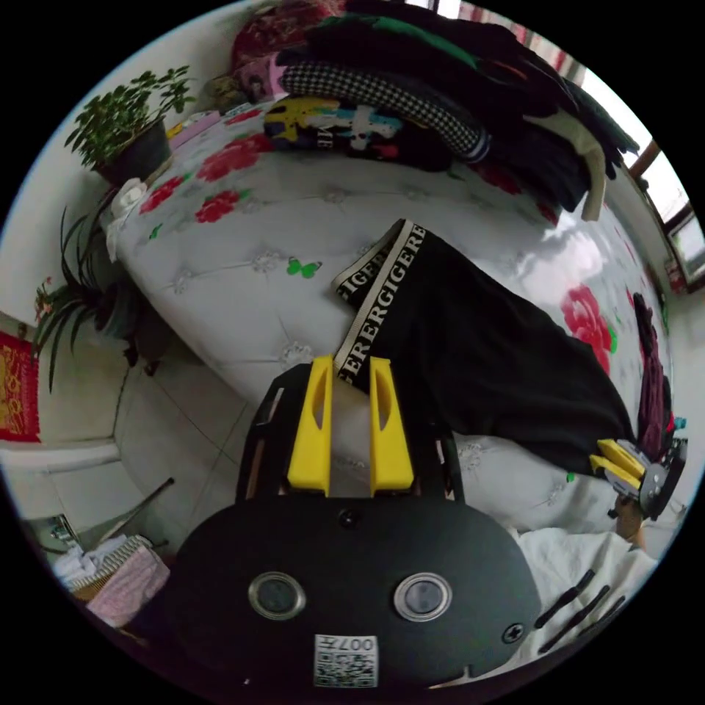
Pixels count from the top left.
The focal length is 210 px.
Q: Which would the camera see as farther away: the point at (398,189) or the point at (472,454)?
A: the point at (398,189)
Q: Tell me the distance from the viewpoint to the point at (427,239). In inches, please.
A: roughly 8.3 inches
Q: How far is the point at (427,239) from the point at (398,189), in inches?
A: roughly 6.2 inches
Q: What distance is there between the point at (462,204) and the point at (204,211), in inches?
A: roughly 18.4 inches
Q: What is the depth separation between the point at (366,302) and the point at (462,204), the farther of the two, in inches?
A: roughly 2.8 inches
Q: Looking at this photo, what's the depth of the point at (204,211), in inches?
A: roughly 10.2 inches
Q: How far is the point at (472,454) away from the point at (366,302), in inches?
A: roughly 8.4 inches
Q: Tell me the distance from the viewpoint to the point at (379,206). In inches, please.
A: roughly 10.5 inches
